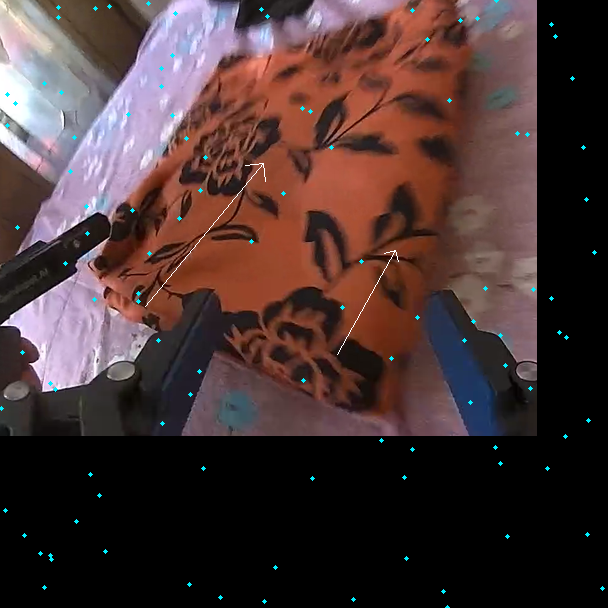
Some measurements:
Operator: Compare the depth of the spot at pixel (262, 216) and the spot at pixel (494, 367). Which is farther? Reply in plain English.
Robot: For the spot at pixel (262, 216) versus the spot at pixel (494, 367), the deeper object is the spot at pixel (262, 216).
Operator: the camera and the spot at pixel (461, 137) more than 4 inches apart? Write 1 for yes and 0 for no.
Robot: 1
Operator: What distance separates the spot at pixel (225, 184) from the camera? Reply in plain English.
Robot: The depth of the spot at pixel (225, 184) is 10 inches.
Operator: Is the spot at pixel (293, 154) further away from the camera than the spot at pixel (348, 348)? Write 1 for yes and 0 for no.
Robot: 1
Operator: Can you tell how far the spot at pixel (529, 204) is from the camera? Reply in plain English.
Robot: The camera is separated from the spot at pixel (529, 204) by 7 inches.
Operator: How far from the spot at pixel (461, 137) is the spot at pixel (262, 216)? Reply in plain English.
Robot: The distance of the spot at pixel (262, 216) from the spot at pixel (461, 137) is about 5 inches.
